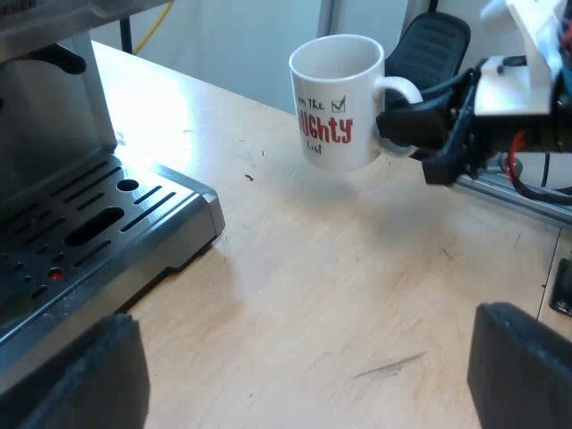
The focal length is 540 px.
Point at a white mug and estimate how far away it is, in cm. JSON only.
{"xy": [340, 82], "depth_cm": 42.7}
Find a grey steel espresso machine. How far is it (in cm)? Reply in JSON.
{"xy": [96, 225], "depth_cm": 44.2}
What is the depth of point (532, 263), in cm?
54.6
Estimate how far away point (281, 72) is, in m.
1.500
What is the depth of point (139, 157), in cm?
51.8
